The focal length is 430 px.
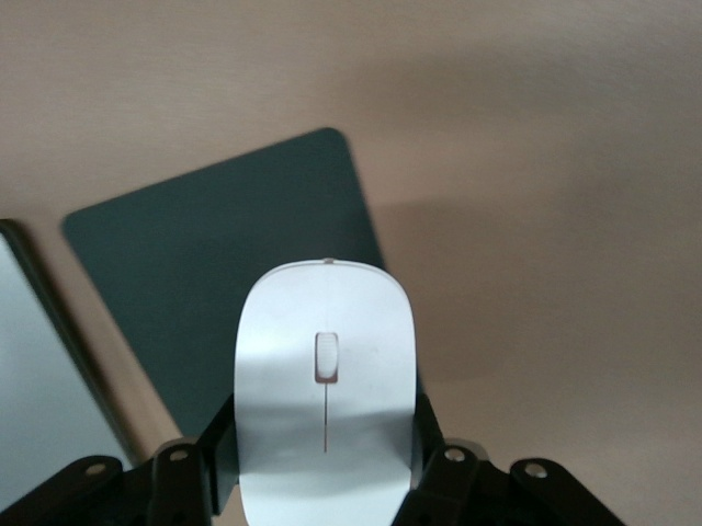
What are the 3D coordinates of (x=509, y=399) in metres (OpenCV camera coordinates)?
(0.098, 0.083, 0.268)

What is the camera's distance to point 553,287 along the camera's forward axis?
23.9cm

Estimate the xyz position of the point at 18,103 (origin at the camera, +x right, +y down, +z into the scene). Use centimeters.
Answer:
(-16.2, -7.9, 20.3)

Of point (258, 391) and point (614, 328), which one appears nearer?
point (258, 391)

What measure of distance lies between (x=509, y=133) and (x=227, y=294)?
0.563 feet

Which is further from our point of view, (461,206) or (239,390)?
(461,206)

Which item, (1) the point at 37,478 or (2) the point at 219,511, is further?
(1) the point at 37,478

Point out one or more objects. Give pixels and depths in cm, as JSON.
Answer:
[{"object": "glossy white mouse", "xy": [325, 396], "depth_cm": 13.0}]

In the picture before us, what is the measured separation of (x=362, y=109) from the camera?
0.20 metres

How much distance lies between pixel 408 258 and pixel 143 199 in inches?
5.63

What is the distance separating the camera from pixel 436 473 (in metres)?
0.10

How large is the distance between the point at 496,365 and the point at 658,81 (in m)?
0.17

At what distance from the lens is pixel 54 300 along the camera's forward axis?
0.24m

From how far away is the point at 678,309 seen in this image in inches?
9.64

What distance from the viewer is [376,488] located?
13.6 cm

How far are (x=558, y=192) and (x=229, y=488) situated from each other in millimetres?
201

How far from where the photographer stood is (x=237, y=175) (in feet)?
0.71

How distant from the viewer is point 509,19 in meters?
0.19
